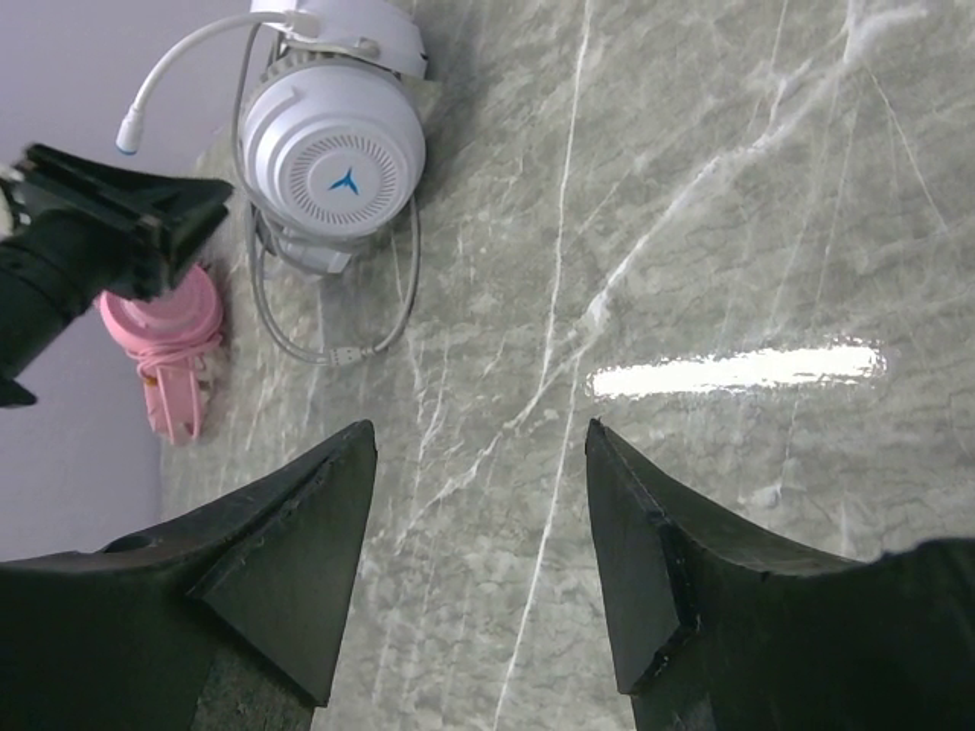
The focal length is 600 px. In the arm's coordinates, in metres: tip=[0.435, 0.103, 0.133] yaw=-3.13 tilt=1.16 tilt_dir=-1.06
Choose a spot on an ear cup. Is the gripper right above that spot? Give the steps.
Ear cup: at (332, 143)
Where the gripper would land: (720, 423)
Error right in the image: about -0.164 m
Error up in the image: about 0.140 m
Image right, in the arm's axes = (cos(yaw), sin(yaw)) = (cos(-3.13), sin(-3.13)) = (-1.000, -0.012)
Image up, in the arm's axes = (-sin(yaw), cos(yaw)) = (0.012, -1.000)
Move = error right * image right + error up * image up = -0.164 * (-1.000, -0.012) + 0.140 * (0.012, -1.000) = (0.166, -0.138) m
Goal = tip + move = (0.435, 0.103) + (0.166, -0.138) = (0.601, -0.035) m
Length of the move = sqrt(0.166^2 + (-0.138)^2) = 0.216 m
Lined up (within 0.02 m)? 0.216 >= 0.02, so no
